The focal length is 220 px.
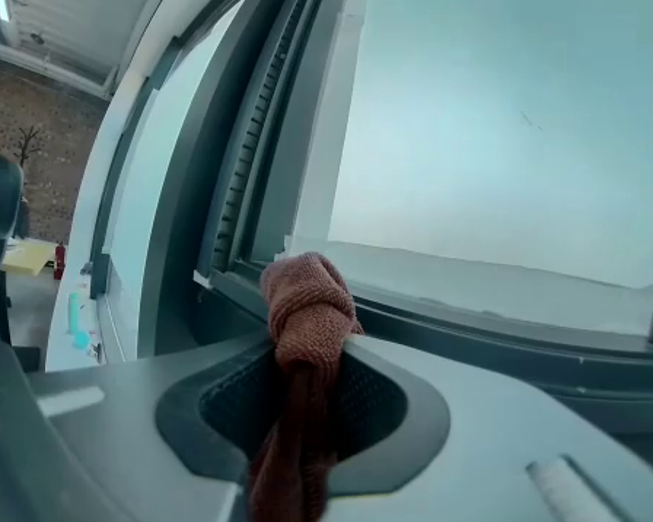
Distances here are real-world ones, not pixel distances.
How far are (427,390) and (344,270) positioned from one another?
0.149 meters

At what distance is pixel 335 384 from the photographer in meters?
0.092

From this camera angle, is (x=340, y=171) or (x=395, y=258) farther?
(x=340, y=171)

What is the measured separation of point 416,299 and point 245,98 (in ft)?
0.841

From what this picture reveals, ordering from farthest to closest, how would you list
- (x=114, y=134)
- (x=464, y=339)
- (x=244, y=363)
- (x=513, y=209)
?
(x=114, y=134)
(x=513, y=209)
(x=464, y=339)
(x=244, y=363)

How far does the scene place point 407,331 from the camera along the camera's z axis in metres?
0.118

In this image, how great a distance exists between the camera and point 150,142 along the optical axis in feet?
2.669

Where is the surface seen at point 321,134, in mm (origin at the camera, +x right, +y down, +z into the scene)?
(-5, -149, 233)

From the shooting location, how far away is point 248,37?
0.172 m

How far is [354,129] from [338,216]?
99 mm

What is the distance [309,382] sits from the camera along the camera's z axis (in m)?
0.087

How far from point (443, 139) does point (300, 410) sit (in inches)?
8.59

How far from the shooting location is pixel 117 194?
1.166 meters

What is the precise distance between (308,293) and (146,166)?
1.136 m

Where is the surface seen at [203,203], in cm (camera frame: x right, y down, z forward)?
(-12.2, -5.5, 19.3)

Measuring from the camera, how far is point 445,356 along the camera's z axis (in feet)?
0.344

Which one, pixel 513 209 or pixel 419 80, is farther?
pixel 419 80

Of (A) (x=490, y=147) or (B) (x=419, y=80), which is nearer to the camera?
(A) (x=490, y=147)

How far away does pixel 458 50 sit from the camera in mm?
147

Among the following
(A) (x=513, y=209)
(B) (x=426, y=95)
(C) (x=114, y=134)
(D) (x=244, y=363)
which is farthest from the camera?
(C) (x=114, y=134)

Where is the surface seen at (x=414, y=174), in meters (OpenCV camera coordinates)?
(0.079, -0.075, 0.178)

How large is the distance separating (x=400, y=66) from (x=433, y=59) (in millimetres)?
38

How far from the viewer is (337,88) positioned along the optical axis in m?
0.225
